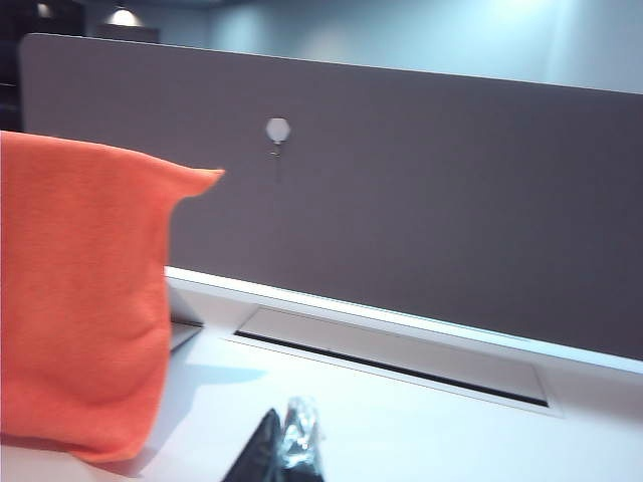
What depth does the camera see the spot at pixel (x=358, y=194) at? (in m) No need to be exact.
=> The camera is 0.61 m from the spot at pixel (x=358, y=194).
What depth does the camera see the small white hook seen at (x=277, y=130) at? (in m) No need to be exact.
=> The camera is 0.62 m from the small white hook seen at (x=277, y=130).
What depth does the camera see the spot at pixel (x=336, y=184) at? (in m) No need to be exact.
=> The camera is 0.62 m from the spot at pixel (x=336, y=184).
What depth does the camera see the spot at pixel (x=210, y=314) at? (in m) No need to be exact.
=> The camera is 0.61 m from the spot at pixel (x=210, y=314).
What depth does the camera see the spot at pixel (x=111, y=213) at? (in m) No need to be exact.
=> The camera is 0.35 m from the spot at pixel (x=111, y=213).
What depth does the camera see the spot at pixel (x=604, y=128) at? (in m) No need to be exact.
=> The camera is 0.53 m from the spot at pixel (x=604, y=128).
